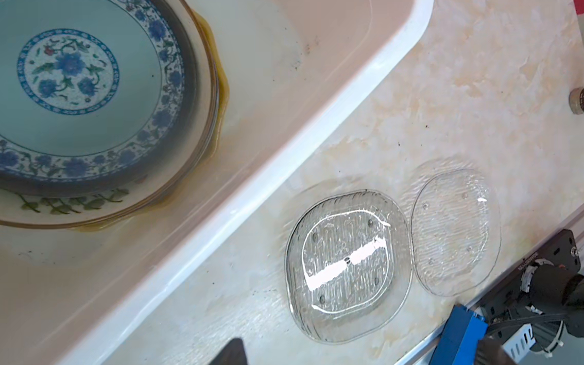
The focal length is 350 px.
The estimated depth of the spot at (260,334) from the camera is 36.5 centimetres.
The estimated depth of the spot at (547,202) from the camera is 45.7 centimetres.
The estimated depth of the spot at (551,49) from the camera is 44.0 centimetres.
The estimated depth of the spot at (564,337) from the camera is 48.7 centimetres.
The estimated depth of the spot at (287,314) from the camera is 36.9 centimetres.
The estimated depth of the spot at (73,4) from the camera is 26.0 centimetres.
